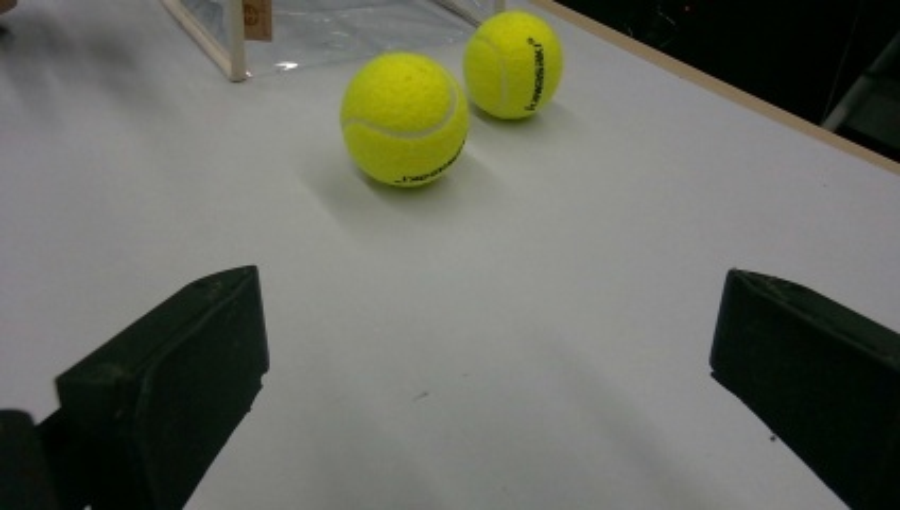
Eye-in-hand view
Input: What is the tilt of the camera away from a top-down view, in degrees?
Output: 45 deg
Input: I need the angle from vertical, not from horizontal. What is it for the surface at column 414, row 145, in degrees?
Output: 11 deg
